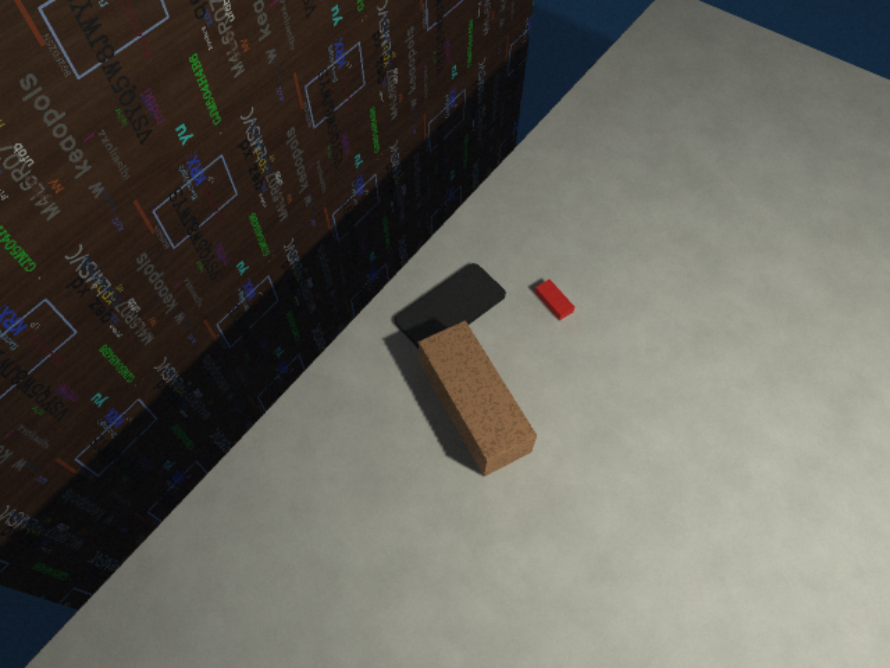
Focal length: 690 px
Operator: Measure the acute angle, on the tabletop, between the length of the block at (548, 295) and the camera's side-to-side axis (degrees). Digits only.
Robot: 56
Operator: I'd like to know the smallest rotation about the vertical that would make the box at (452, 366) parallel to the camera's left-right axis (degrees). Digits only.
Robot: 62
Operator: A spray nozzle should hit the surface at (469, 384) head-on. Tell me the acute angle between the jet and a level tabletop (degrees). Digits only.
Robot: 90
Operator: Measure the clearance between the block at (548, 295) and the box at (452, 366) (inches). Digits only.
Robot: 5.2
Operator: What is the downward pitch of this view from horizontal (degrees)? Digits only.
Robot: 60
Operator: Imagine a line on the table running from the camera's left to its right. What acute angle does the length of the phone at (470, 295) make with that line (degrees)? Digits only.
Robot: 40
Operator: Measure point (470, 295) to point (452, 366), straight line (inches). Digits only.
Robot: 6.0
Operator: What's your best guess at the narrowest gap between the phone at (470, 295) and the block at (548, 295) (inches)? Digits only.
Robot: 1.7
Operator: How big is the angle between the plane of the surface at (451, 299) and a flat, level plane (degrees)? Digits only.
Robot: 0
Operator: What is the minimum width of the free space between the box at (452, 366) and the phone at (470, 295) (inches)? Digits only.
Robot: 0.2
